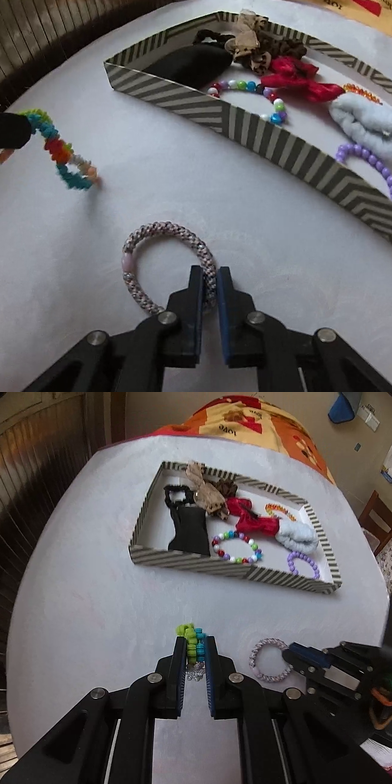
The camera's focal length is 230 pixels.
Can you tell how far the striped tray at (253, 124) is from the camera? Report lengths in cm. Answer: 14.4 cm
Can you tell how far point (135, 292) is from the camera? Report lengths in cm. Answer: 12.1 cm
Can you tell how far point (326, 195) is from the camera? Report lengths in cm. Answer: 14.8 cm
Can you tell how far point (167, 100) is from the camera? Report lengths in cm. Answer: 18.4 cm
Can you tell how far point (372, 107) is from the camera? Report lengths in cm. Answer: 14.9 cm
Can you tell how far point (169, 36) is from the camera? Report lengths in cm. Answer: 24.0 cm
